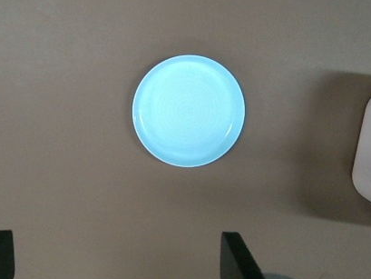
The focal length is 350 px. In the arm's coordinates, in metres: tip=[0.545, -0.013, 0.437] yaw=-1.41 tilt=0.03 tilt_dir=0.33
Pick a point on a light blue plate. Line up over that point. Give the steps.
Light blue plate: pixel (190, 112)
Where the gripper would land: (134, 140)
Offset right in the picture ≈ 0.094 m
Offset up in the picture ≈ 0.046 m
Picture right, in the arm's axes = (cos(yaw), sin(yaw)) = (cos(-1.41), sin(-1.41)) = (0.160, -0.987)
Picture up, in the arm's axes = (-sin(yaw), cos(yaw)) = (0.987, 0.160)
Move = offset right · picture right + offset up · picture up = 0.094 · (0.160, -0.987) + 0.046 · (0.987, 0.160) = (0.060, -0.085) m
New position = tip + move = (0.545, -0.013) + (0.060, -0.085) = (0.605, -0.098) m
Distance to move = √(0.060² + (-0.085)²) = 0.104 m
Lined up to begin with (within 0.02 m)? 0.104 ≥ 0.02, so no
